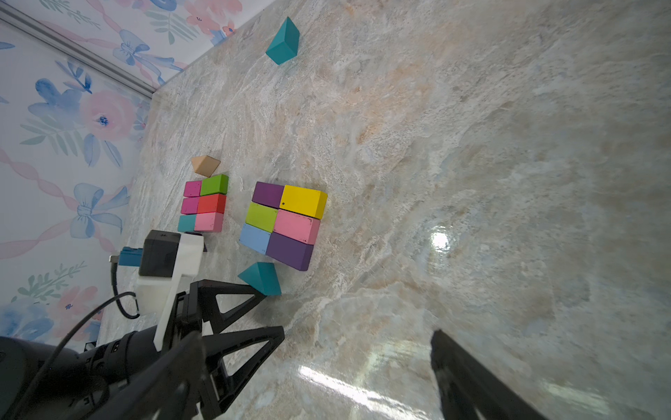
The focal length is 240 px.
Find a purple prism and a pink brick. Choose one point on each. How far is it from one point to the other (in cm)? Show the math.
Purple prism: pixel (290, 251), depth ~ 28.5 cm
Pink brick: pixel (297, 226), depth ~ 28.6 cm
Offset across the image ~ 2.9 cm
Depth offset = 28.6 - 28.5 = 0.1 cm
Distance = sqrt(offset across the image**2 + depth offset**2) = sqrt(2.9**2 + 0.1**2) = 2.9 cm
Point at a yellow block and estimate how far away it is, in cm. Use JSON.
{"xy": [301, 200], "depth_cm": 29.0}
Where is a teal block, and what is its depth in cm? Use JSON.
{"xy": [283, 50], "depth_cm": 36.5}
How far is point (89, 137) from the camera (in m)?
0.664
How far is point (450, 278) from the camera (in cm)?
20.0
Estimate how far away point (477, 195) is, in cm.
20.0
